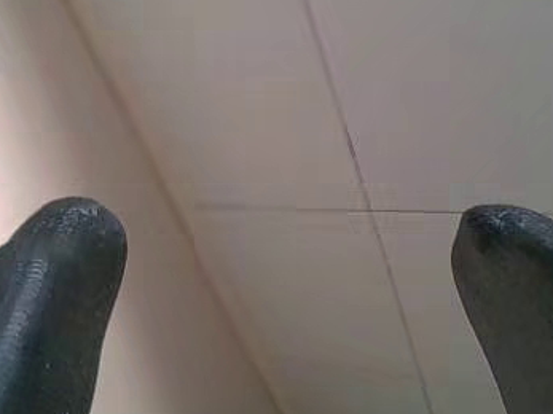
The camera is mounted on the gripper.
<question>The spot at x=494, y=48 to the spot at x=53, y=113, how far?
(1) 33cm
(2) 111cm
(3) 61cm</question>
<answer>1</answer>
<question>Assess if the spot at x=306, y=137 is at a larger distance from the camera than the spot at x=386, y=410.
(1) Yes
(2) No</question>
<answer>2</answer>
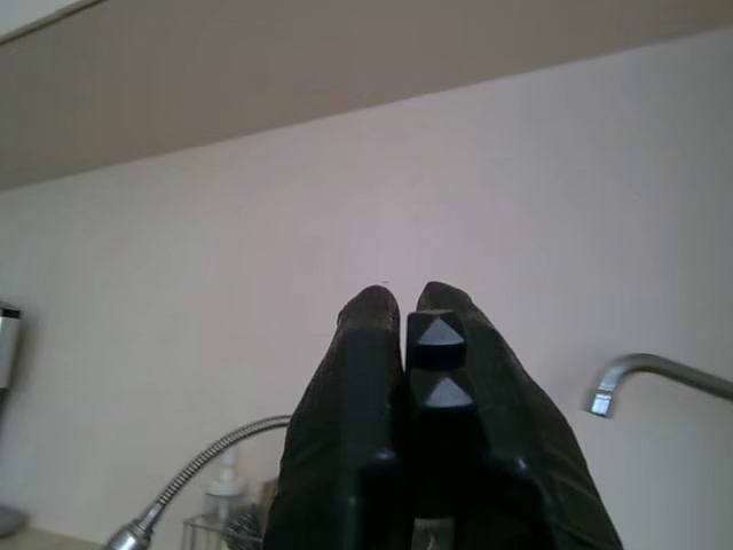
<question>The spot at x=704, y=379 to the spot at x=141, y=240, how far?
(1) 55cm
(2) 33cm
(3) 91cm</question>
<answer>3</answer>
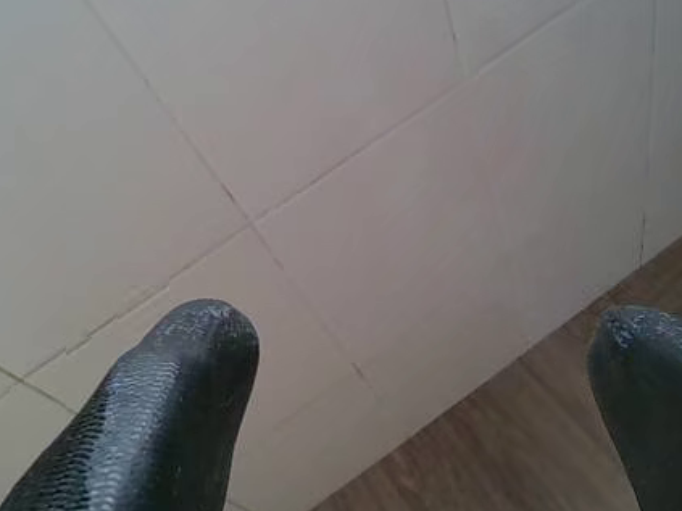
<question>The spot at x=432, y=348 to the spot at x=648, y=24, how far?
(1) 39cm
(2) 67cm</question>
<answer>1</answer>
